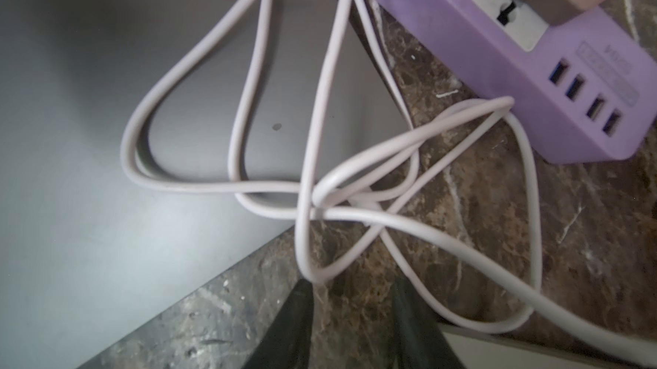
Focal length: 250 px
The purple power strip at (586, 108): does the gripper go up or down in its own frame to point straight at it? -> up
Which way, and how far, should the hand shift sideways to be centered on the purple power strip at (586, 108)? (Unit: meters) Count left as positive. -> -0.099
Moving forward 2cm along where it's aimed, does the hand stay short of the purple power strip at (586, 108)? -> yep
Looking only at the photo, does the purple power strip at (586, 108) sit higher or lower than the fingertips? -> higher
